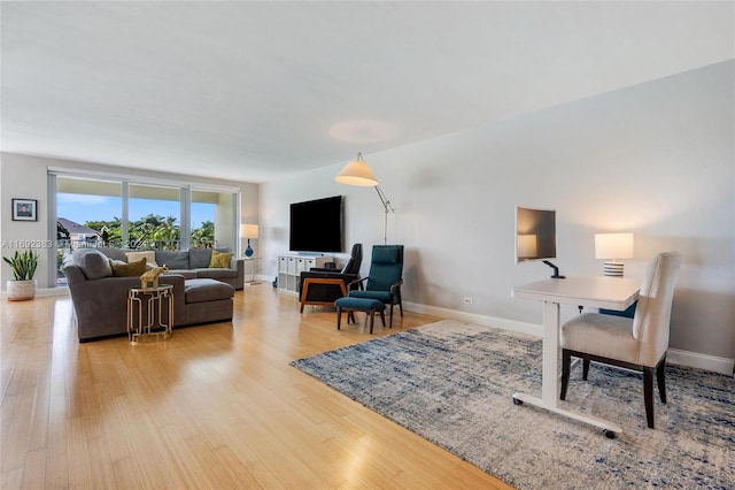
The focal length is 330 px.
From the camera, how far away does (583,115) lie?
3.37 m

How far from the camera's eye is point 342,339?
358 cm

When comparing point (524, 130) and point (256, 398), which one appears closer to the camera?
point (256, 398)

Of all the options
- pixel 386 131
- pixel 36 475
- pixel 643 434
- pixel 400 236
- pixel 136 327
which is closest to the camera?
pixel 36 475

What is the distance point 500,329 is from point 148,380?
11.6 feet

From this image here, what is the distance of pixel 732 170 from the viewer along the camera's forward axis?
2654mm

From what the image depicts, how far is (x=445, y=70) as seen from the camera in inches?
108

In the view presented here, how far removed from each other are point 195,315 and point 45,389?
1.72m

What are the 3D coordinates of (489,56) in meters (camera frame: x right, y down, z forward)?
(0.95, -1.46, 2.55)

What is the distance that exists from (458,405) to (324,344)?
1.63m

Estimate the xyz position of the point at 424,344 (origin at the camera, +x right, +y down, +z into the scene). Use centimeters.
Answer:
(59, 103, 340)

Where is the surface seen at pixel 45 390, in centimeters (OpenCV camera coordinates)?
(-229, 103, 233)

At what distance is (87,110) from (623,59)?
17.2 ft

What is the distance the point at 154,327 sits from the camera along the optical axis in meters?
3.73

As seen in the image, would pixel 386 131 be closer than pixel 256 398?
No

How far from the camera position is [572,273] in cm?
344

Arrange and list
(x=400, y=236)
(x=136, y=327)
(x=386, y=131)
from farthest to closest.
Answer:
(x=400, y=236) > (x=386, y=131) > (x=136, y=327)

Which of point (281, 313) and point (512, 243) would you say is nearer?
point (512, 243)

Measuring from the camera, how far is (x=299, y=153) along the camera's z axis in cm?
548

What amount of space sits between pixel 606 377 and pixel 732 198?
69.6 inches

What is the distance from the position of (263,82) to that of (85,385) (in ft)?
9.18

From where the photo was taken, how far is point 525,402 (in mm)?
2152

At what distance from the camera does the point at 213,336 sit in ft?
12.1
